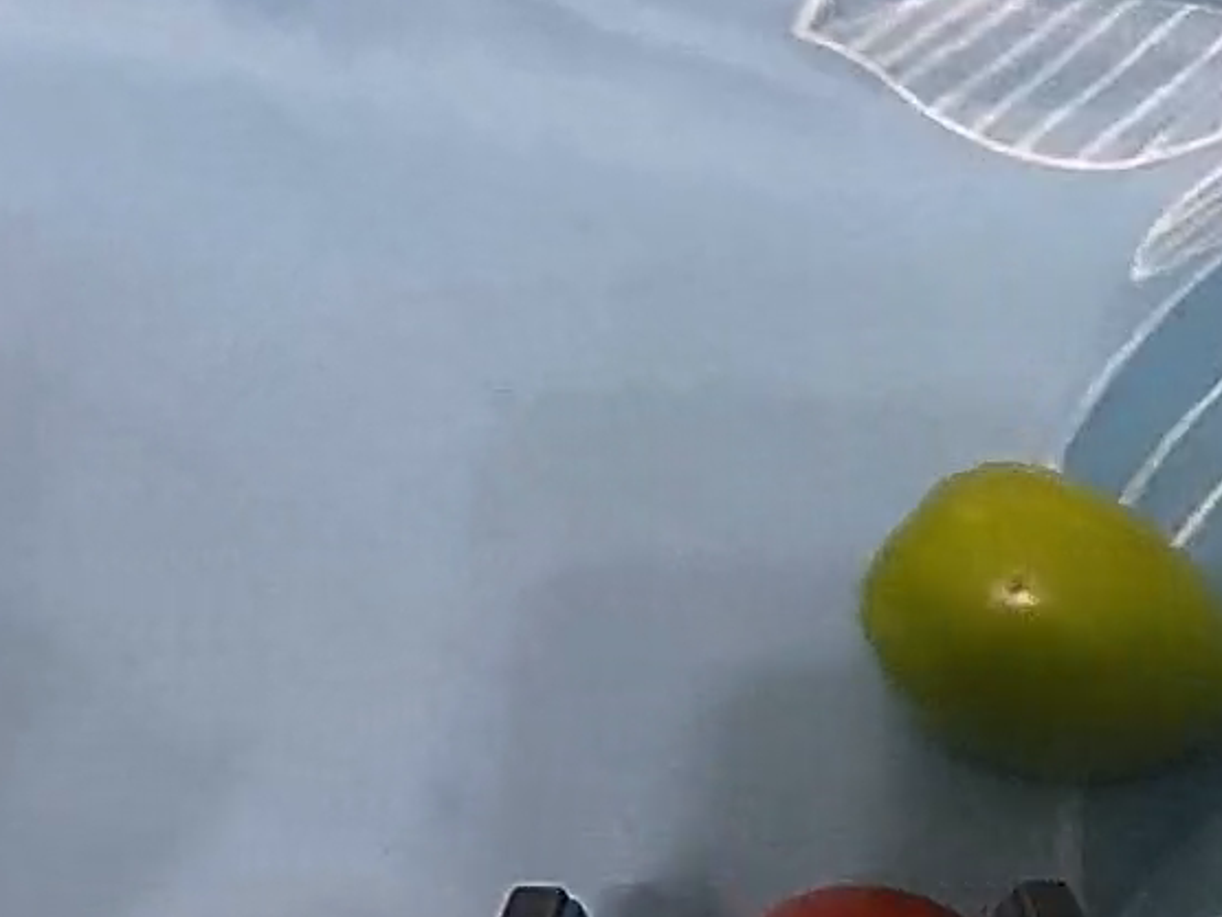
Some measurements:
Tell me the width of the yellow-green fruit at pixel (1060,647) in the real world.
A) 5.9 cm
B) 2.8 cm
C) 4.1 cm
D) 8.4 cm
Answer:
C
